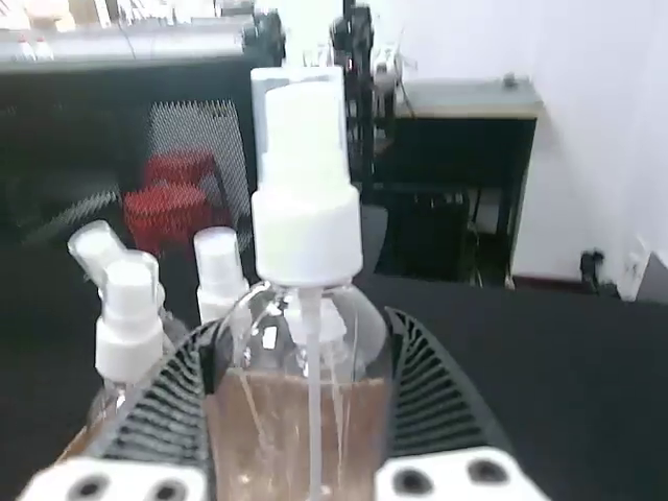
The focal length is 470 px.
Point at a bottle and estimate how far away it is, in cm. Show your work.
Location: (128, 329)
Edges: (96, 342), (162, 347)
Span in the image = √((162 − 96)² + (347 − 342)²) = 66 px
Physical span ≈ 2.4 cm
Distance from the camera = focal length × physical span / span in the image = 470 × 2.4 / 66 = 17.1 cm
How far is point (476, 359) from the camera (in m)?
0.329
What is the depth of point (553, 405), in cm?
28.8
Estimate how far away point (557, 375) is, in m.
0.309
